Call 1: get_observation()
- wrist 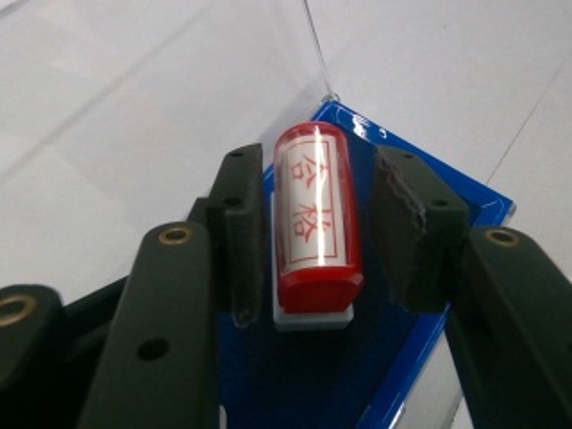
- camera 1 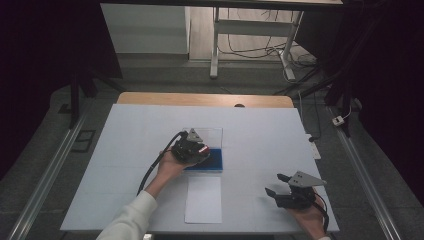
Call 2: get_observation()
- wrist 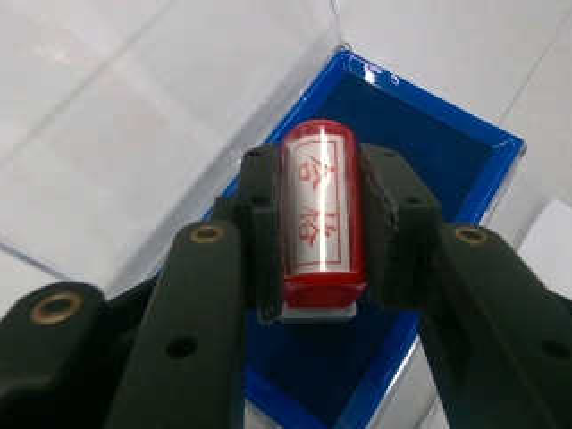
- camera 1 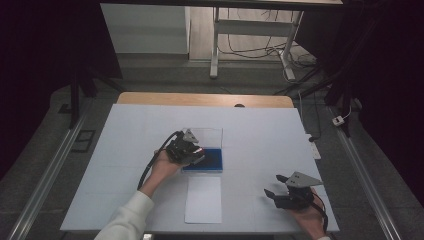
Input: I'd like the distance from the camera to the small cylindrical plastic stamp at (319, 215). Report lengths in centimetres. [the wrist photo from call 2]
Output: 10.1
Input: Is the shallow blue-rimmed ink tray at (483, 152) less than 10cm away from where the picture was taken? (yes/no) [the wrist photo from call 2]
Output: no
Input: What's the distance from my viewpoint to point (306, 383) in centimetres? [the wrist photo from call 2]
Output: 12.0
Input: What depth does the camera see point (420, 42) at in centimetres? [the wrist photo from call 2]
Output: 18.6
